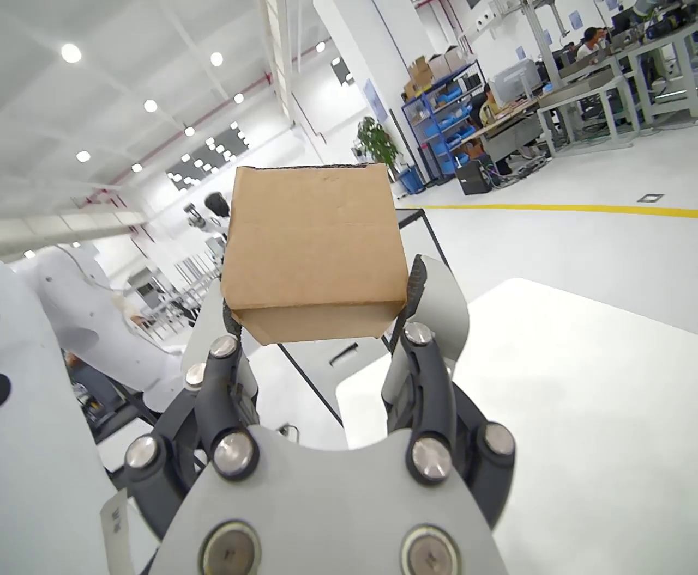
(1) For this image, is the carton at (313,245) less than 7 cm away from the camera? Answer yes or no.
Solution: no
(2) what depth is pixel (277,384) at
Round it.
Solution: About 235 cm.
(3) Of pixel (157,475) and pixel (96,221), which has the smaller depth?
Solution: pixel (157,475)
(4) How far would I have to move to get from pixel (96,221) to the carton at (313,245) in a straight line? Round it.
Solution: Roughly 714 cm in a straight line.
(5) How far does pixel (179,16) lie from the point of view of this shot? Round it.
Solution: 332 cm.
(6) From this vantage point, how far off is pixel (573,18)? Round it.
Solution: It's about 320 cm away.
